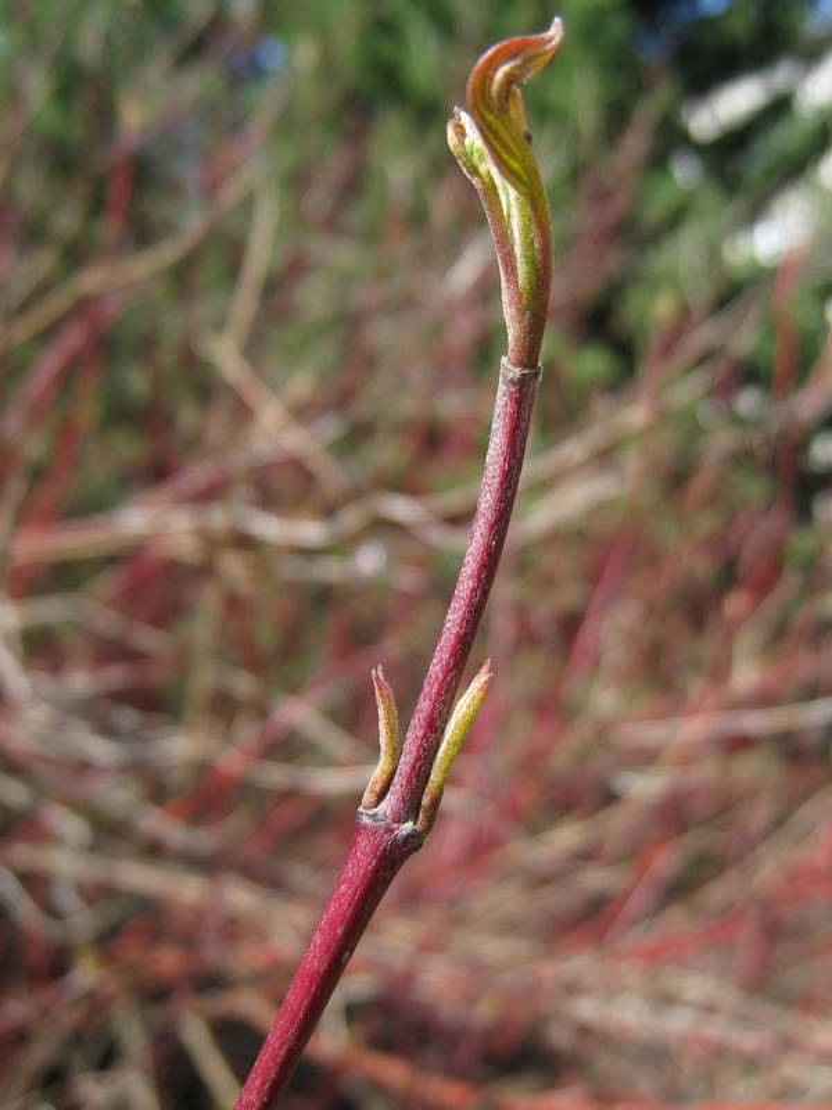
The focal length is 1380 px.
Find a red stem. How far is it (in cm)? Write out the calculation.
Location: (469, 588)
Edge pixels: (398, 822), (535, 368)
Span in pixels = sqrt((535 - 398)**2 + (822 - 368)**2) = 474 px
True span ~ 3.3 cm
Depth = focal length * true span / span in pixels = 1380 * 3.3 / 474 = 9.6 cm
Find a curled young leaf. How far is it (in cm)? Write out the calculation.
Location: (509, 183)
Edge pixels: (498, 45), (526, 364)
Span in pixels = sqrt((526 - 498)**2 + (364 - 45)**2) = 320 px
True span ~ 2.2 cm
Depth = focal length * true span / span in pixels = 1380 * 2.2 / 320 = 9.5 cm
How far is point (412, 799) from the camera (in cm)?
10.3
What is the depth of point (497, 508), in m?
0.094
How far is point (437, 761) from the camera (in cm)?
10.3
